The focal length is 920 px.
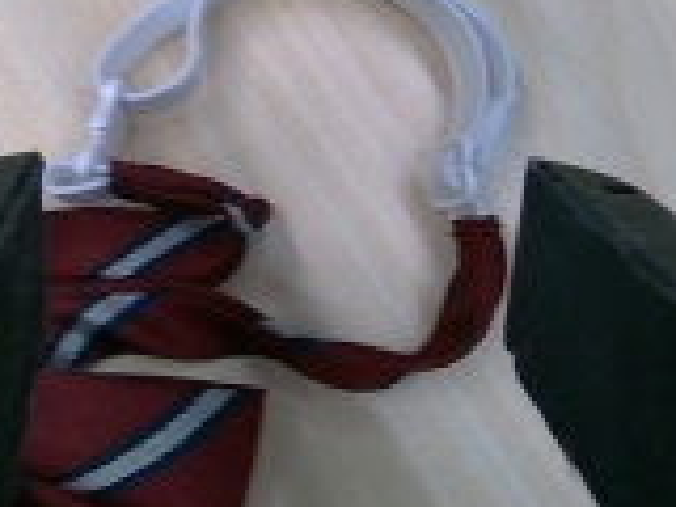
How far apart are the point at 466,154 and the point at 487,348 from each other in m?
0.03

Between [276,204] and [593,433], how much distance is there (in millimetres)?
79

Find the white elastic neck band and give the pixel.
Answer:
(492, 95)

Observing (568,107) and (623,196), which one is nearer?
(623,196)

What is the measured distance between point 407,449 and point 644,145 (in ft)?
0.22

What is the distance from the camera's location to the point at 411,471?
16.2 centimetres

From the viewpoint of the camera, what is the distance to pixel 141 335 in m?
0.15

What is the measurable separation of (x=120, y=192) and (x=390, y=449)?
0.06m

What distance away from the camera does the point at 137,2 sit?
0.16m

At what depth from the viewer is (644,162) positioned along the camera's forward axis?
17.2 centimetres

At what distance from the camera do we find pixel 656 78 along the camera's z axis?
17.3cm

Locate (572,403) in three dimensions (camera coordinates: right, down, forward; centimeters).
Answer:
(2.2, 1.4, 9.7)

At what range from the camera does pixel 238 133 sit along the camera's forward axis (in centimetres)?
16.0

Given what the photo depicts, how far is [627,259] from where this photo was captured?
8.5cm

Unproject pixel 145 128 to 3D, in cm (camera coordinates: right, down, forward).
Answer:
(-3.4, -2.2, 15.7)

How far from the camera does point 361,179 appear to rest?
0.535 ft

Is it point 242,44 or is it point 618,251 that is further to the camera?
point 242,44

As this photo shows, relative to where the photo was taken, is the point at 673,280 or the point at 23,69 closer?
the point at 673,280
